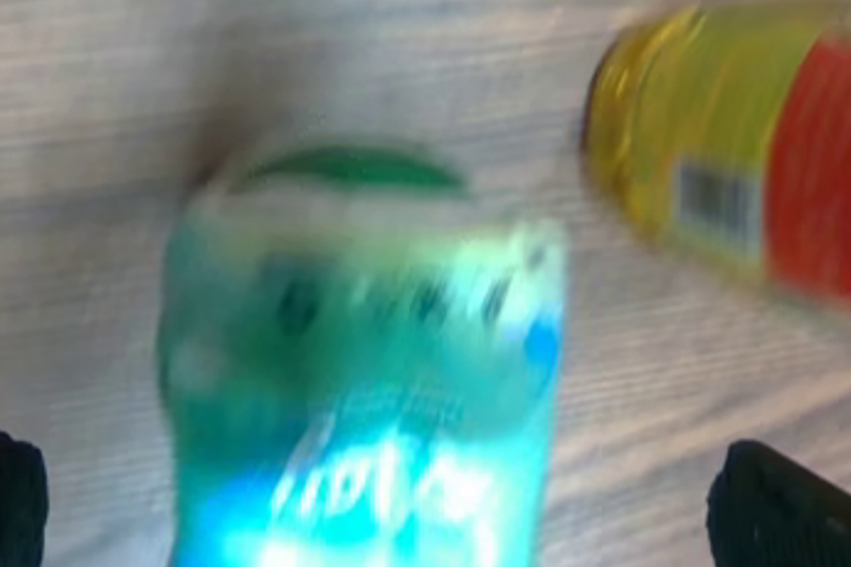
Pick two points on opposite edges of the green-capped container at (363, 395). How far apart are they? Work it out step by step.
Real size ~ 5.3 cm
Edges: (159, 389), (553, 389)
Size in the image = 553 - 159 = 394 px
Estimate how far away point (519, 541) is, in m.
0.106
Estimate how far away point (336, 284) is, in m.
0.097
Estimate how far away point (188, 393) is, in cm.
10.4
